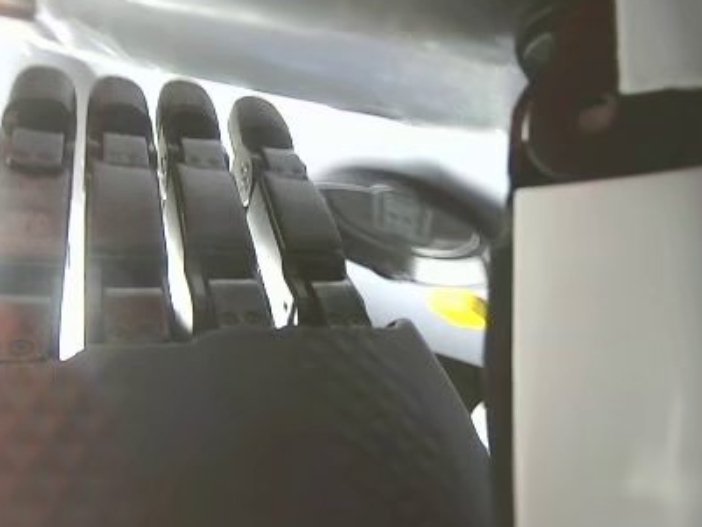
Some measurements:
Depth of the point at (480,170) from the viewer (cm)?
About 30.6 cm.
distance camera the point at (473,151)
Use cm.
About 29.3 cm.
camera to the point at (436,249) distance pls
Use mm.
About 415 mm.
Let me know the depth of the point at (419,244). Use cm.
About 41.8 cm.
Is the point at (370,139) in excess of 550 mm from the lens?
No.
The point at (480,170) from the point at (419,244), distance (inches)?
About 4.7 in.
